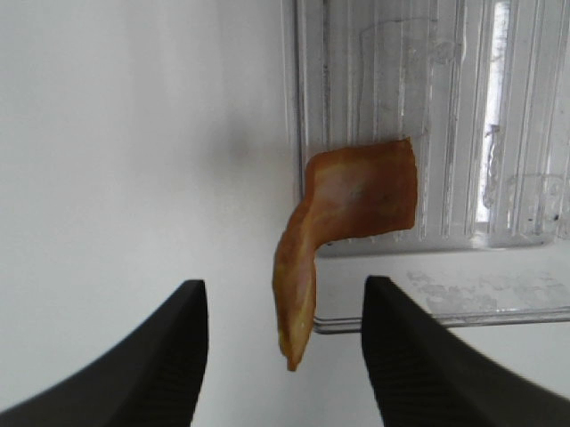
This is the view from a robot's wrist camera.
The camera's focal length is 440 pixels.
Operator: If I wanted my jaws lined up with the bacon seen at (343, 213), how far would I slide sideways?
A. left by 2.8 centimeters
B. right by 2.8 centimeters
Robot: B.
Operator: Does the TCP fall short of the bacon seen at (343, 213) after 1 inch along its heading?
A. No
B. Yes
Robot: B.
